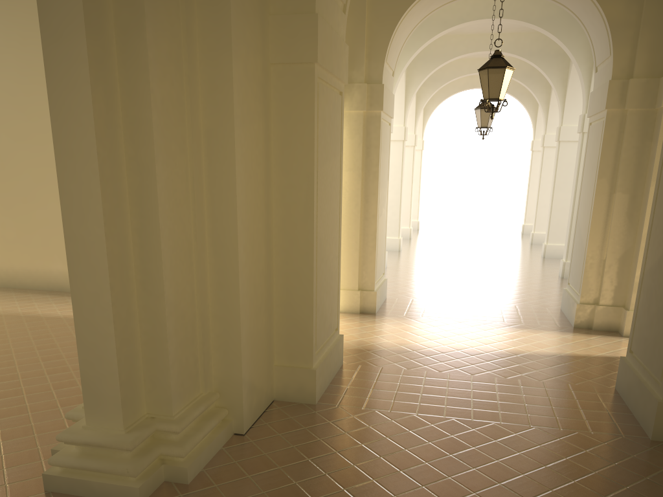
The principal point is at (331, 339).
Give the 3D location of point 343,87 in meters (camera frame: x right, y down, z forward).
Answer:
(0.14, -3.02, 6.80)

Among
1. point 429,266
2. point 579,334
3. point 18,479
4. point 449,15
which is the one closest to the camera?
point 18,479

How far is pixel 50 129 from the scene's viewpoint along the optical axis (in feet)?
36.8

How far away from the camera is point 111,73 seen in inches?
162

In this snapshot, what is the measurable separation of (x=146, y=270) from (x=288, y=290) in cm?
193

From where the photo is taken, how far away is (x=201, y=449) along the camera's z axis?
507cm

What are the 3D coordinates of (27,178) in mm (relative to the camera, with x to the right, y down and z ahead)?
(-6237, -3284, 11633)

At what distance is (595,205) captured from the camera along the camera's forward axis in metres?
9.39

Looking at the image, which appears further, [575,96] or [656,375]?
[575,96]

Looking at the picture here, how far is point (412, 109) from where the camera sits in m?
21.4

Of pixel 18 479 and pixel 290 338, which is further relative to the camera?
pixel 290 338

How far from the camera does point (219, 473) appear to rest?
498 centimetres

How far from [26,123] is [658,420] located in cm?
1205

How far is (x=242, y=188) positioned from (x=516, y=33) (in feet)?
50.3

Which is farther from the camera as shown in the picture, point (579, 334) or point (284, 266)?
point (579, 334)

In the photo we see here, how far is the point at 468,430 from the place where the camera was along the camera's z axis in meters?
5.90

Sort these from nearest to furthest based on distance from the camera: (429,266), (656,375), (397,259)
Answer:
(656,375) → (429,266) → (397,259)

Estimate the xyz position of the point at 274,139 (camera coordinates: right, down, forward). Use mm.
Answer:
(-588, -2047, 5817)

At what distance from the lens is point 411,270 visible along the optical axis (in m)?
15.6

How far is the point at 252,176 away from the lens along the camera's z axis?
5364mm

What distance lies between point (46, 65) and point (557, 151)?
16641mm

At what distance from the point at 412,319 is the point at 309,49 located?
18.7 feet

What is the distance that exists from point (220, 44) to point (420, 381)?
175 inches
